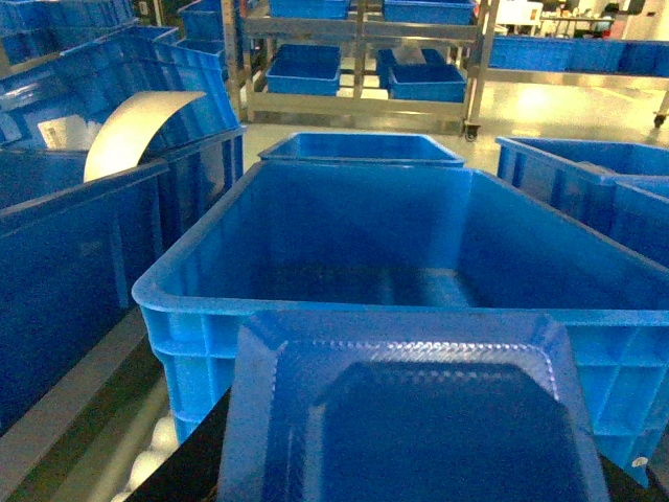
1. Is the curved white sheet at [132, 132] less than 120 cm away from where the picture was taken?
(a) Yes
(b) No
a
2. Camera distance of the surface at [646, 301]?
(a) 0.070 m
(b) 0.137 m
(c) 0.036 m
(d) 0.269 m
d
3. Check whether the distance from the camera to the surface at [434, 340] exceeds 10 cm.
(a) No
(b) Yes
a
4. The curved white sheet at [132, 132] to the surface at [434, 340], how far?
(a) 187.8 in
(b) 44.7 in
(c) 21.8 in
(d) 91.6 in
c
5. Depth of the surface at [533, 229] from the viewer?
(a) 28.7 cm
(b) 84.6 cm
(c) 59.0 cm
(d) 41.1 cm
d
